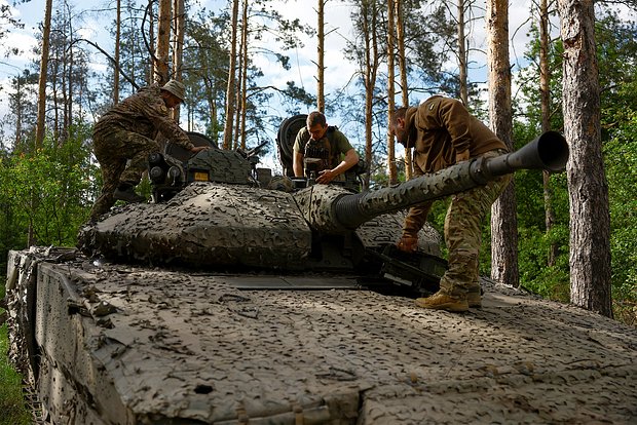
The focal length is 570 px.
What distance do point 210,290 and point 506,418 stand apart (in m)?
1.91

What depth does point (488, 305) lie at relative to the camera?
4.11m

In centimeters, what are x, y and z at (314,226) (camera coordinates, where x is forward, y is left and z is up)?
(440, 3, -11)

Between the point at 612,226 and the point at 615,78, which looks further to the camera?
the point at 615,78

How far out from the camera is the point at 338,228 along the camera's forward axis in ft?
13.7

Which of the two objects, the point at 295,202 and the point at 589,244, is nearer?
the point at 295,202

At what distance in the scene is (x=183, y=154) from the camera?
6219 millimetres

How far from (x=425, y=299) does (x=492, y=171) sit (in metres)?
1.17

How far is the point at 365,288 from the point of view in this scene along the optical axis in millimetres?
4137

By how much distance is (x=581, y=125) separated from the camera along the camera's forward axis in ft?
25.9

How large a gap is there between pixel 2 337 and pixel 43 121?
1063cm

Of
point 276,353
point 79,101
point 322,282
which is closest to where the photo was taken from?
point 276,353

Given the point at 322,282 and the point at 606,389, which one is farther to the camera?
the point at 322,282

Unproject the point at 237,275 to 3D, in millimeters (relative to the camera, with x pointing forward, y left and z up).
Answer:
(4129, 580, -455)

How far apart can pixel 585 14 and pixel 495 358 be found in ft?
22.7

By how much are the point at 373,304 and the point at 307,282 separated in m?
0.62

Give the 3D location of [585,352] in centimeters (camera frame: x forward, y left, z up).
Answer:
(300, -139, -73)

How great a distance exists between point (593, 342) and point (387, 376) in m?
1.65

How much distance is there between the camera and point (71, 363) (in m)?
3.06

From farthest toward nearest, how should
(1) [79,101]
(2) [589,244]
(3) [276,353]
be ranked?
(1) [79,101] > (2) [589,244] > (3) [276,353]

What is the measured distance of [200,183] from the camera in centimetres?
486

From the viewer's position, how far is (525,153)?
8.74 ft

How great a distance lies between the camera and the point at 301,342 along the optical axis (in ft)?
8.61
